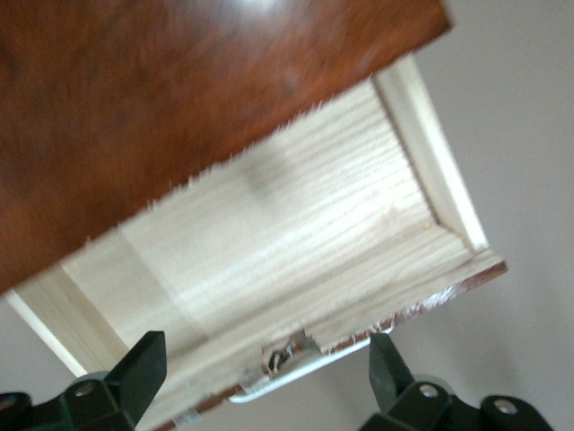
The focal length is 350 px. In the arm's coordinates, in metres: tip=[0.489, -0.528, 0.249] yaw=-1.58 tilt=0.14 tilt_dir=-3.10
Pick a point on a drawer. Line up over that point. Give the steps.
Drawer: pixel (296, 259)
Spot straight below the gripper: (276, 254)
Error right in the image ≈ 0.017 m
Error up in the image ≈ -0.006 m
Image right, in the arm's axes = (cos(yaw), sin(yaw)) = (cos(-1.58), sin(-1.58)) = (-0.009, -1.000)
Image up, in the arm's axes = (-sin(yaw), cos(yaw)) = (1.000, -0.009)
Move = error right × image right + error up × image up = 0.017 × (-0.009, -1.000) + (-0.006) × (1.000, -0.009) = (-0.006, -0.017) m
Goal = tip + move = (0.489, -0.528) + (-0.006, -0.017) = (0.483, -0.545) m
Distance to move = √((-0.006)² + (-0.017)²) = 0.018 m
Lined up before the move (within 0.02 m)? 0.018 < 0.02, so yes
